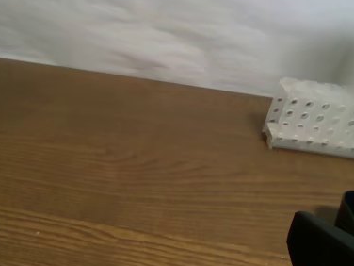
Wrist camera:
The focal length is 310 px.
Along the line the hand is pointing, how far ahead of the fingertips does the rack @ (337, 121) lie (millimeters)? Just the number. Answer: 330
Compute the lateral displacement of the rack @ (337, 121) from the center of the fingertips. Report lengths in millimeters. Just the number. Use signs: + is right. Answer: +264
